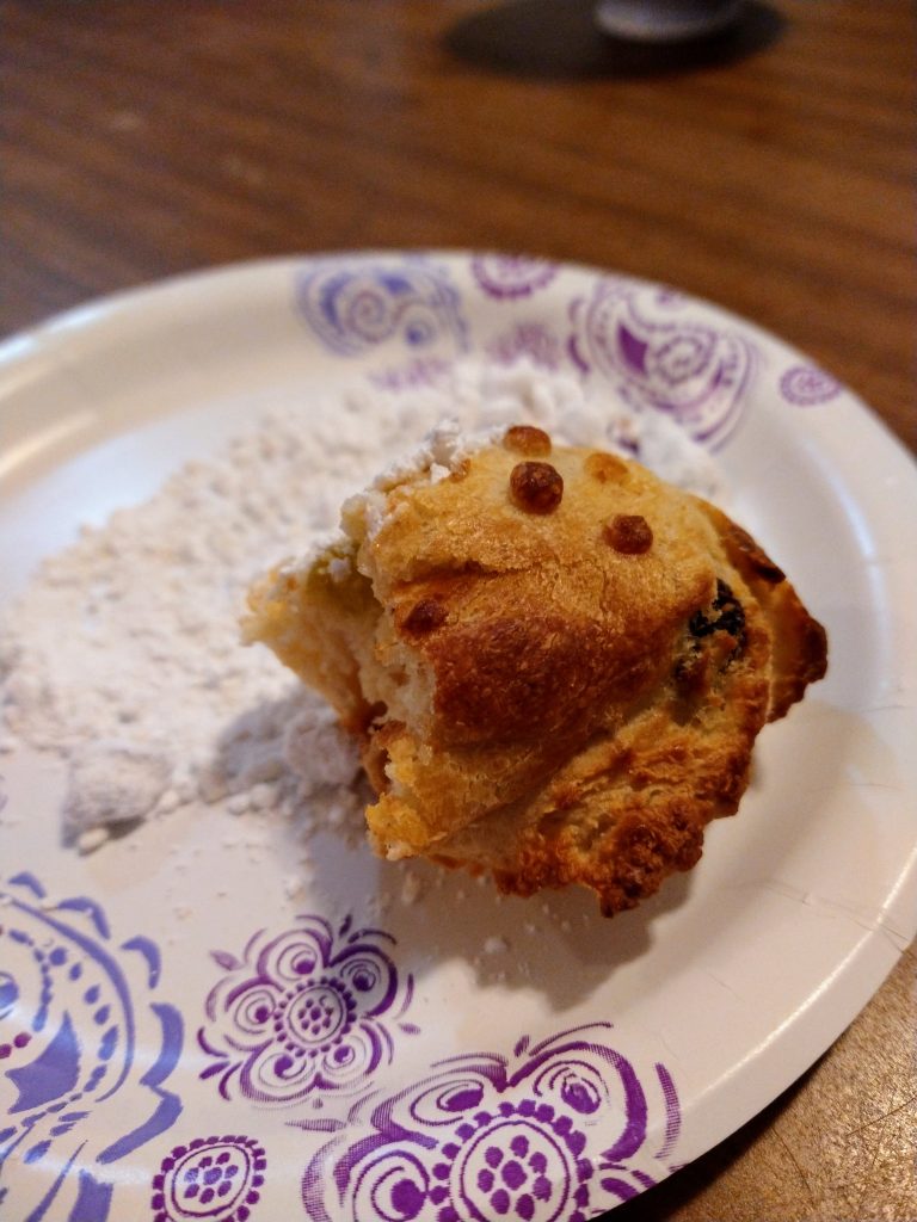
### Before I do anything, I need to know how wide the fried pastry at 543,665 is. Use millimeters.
approx. 70 millimeters

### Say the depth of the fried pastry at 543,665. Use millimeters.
approx. 149 millimeters

